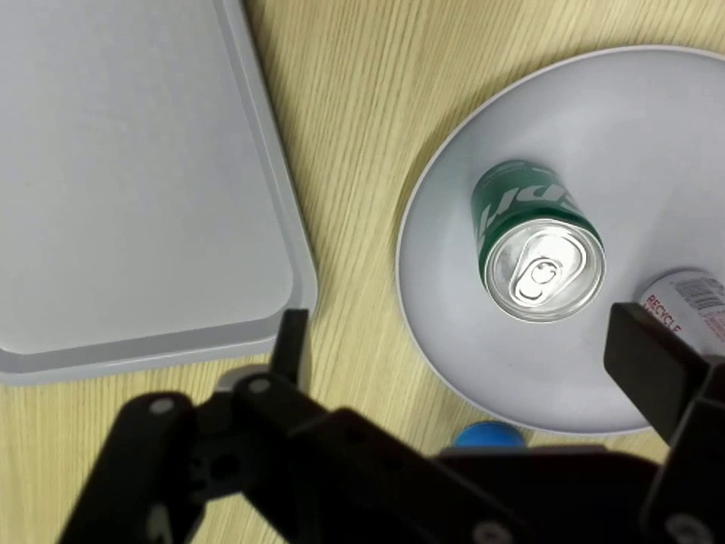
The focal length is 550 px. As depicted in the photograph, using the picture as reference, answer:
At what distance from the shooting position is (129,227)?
1.252 ft

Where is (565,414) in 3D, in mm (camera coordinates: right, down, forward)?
(149, 105, 409)

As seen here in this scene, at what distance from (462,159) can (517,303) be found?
0.369 ft

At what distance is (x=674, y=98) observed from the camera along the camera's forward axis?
31.3 centimetres

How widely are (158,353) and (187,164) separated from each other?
0.147 m

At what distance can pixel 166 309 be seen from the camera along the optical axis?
408 mm

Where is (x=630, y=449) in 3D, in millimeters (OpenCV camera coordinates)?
(205, 136, 427)

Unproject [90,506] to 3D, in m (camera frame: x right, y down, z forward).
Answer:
(-0.040, 0.034, 0.081)

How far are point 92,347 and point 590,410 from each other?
1.243 ft

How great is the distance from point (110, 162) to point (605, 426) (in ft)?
1.292

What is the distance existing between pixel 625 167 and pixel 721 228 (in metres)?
0.074

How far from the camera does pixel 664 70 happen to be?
0.304 m

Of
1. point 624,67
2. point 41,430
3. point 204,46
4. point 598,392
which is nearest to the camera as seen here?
point 624,67

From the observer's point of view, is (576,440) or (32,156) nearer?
(32,156)

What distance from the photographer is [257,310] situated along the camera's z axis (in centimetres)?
40.1

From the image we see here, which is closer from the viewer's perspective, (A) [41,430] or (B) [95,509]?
(B) [95,509]

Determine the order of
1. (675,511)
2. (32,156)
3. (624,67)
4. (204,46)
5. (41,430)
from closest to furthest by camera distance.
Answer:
(675,511) < (624,67) < (204,46) < (32,156) < (41,430)

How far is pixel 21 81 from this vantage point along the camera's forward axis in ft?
1.128

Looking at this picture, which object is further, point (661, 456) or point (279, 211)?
point (661, 456)

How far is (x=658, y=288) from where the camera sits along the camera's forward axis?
0.351m

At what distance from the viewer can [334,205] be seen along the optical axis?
1.195 ft

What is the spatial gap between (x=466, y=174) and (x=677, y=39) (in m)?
0.133

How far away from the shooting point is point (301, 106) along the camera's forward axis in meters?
0.338
